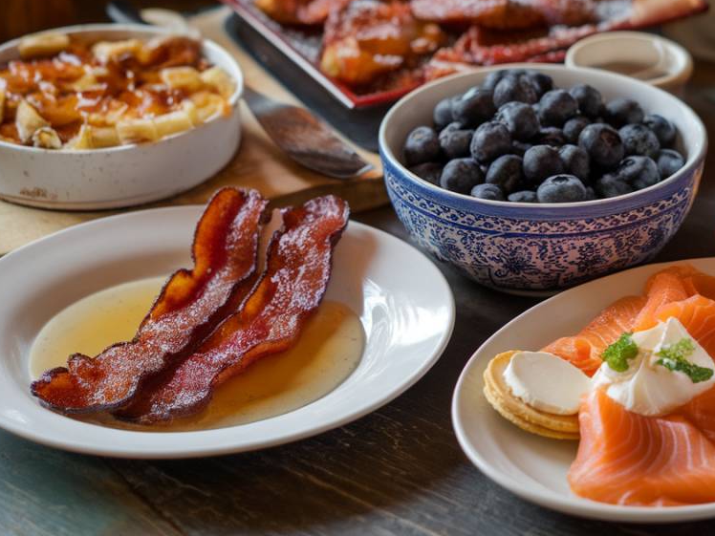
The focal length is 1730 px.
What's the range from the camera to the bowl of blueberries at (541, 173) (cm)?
76.4 centimetres
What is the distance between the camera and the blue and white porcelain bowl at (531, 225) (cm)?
74.5 centimetres
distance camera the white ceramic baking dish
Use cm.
84.9 centimetres
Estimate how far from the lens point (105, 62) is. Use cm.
92.9 centimetres
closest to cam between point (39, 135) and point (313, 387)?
Point (313, 387)
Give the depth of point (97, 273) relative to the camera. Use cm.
80.2 centimetres
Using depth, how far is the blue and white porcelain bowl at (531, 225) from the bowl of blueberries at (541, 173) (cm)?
3.0 centimetres
